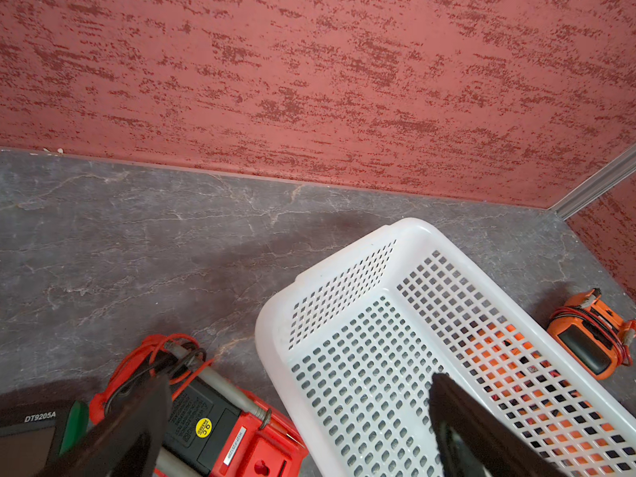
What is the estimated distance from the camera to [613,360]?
0.405 m

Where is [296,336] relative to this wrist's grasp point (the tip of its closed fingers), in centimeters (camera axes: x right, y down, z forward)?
(-1.7, 5.0, 19.5)

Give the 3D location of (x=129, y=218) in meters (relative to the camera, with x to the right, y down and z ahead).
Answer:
(-0.254, -0.026, 0.340)

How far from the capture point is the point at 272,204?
436mm

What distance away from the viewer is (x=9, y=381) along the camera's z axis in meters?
0.216

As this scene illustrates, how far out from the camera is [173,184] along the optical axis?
1.293 ft

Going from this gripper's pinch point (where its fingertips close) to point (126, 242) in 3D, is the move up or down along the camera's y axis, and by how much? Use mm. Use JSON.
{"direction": "up", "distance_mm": 45}

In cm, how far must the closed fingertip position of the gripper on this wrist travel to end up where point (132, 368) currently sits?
18.8

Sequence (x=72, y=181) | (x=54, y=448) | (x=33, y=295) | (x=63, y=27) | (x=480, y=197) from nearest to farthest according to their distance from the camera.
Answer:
1. (x=54, y=448)
2. (x=33, y=295)
3. (x=63, y=27)
4. (x=72, y=181)
5. (x=480, y=197)

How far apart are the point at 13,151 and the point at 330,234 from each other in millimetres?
468

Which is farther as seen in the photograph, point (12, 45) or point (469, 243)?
point (469, 243)

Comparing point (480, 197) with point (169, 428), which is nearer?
point (169, 428)

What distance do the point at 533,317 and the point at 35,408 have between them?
2.114 feet

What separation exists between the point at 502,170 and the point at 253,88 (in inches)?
21.56

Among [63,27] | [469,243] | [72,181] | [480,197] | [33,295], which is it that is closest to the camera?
[33,295]

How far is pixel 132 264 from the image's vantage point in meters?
0.308

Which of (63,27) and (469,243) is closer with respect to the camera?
(63,27)

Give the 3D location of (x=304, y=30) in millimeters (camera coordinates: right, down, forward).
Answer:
(-18, -244, 333)

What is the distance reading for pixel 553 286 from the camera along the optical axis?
0.543 m

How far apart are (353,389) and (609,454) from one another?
24.6cm

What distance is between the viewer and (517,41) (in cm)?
40.0

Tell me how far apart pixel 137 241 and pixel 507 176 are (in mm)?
730

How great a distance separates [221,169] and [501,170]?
1.925 feet

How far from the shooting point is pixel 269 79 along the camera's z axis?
0.369 m

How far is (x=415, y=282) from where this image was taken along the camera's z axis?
375 millimetres

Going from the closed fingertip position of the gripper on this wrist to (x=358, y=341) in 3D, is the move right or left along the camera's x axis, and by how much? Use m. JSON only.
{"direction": "right", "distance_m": 0.057}

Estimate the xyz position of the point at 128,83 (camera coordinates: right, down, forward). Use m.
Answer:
(-0.254, -0.193, 0.336)
